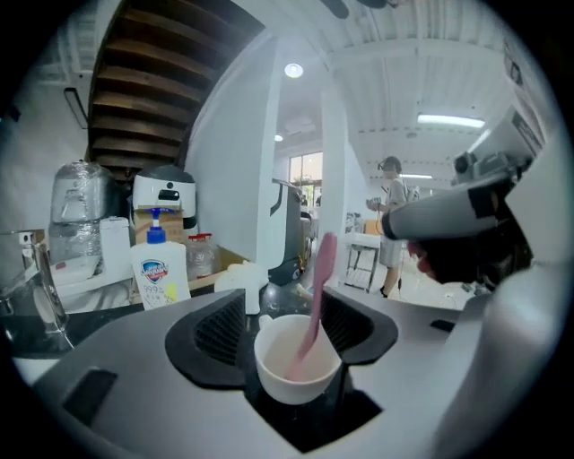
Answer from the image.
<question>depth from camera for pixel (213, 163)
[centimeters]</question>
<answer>That's 101.0 cm.</answer>
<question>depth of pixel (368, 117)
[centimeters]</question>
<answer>The depth is 182.8 cm.</answer>
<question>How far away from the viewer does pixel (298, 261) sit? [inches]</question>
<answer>That's 55.9 in.</answer>
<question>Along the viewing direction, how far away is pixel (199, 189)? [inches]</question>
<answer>Roughly 47.5 in.</answer>
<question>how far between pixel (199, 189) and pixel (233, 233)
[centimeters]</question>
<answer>Roughly 78.5 cm in a straight line.</answer>
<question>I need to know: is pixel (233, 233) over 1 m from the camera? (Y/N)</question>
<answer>N</answer>
